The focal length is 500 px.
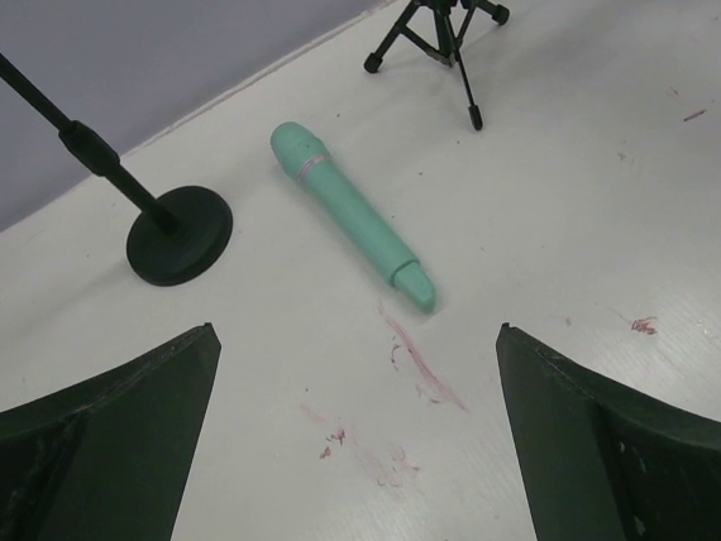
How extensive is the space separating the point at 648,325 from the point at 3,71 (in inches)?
18.36

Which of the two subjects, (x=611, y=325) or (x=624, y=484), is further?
(x=611, y=325)

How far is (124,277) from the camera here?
0.498 m

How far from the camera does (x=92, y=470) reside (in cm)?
8.7

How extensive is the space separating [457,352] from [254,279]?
0.194m

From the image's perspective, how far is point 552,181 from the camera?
41.4 cm

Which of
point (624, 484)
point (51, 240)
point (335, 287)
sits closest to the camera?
point (624, 484)

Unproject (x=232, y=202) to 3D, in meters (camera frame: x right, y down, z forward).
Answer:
(-0.130, -0.068, 0.507)

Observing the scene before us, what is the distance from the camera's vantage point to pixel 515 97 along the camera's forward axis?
0.470 metres

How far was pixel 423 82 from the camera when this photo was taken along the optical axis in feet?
1.688

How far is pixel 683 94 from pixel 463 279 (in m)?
0.258

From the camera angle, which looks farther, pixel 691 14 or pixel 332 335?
pixel 691 14

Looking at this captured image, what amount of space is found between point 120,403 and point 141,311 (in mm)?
406

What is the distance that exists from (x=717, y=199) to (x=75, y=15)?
59.2 cm

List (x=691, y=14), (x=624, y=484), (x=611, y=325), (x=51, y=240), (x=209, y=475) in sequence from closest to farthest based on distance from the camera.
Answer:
(x=624, y=484) < (x=611, y=325) < (x=209, y=475) < (x=691, y=14) < (x=51, y=240)

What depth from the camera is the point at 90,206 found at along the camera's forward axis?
0.565 metres

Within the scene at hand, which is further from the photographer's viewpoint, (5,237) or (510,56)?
(5,237)

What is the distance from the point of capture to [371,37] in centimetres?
57.5

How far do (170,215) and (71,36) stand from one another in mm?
207

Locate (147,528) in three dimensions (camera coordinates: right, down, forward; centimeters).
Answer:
(-4.6, 5.6, 10.6)

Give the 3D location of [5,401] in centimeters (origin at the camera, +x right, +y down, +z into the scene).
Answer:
(-32.8, 12.1, 46.3)

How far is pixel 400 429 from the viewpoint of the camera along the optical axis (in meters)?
0.350

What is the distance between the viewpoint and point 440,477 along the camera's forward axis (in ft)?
1.074
